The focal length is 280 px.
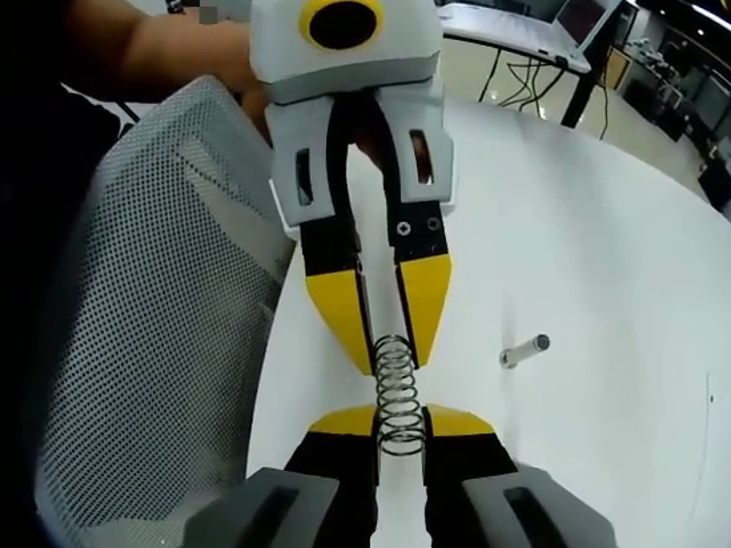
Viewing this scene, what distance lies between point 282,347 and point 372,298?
85mm

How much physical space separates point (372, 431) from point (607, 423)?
9.50 inches

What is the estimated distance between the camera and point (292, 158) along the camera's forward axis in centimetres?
11.1

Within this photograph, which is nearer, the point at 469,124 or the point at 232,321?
the point at 232,321

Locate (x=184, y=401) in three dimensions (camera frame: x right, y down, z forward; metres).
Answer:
(-0.143, 0.095, 0.169)

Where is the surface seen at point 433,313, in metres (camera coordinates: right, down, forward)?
(0.027, 0.015, 0.109)

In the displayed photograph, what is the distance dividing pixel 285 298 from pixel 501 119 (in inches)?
16.29

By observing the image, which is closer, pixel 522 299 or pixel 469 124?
pixel 522 299

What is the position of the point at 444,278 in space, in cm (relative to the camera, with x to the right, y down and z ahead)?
(3.1, 0.2, 10.8)

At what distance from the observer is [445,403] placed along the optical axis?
189 millimetres

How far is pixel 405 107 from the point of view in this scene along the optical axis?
4.26 inches

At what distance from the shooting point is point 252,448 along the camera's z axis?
0.18 m

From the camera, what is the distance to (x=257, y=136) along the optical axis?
214 millimetres

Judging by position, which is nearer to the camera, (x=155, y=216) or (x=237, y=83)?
(x=155, y=216)

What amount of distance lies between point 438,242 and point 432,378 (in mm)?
131

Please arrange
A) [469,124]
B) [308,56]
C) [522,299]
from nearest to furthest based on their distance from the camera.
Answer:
[308,56], [522,299], [469,124]

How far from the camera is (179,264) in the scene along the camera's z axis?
177mm

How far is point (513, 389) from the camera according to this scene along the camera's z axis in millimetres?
188

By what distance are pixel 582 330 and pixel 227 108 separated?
1.207 feet

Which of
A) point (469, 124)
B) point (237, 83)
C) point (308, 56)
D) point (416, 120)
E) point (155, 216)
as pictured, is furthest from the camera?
point (469, 124)

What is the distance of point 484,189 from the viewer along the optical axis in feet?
0.95

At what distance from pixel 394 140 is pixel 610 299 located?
280 millimetres

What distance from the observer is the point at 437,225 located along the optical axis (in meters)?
0.11
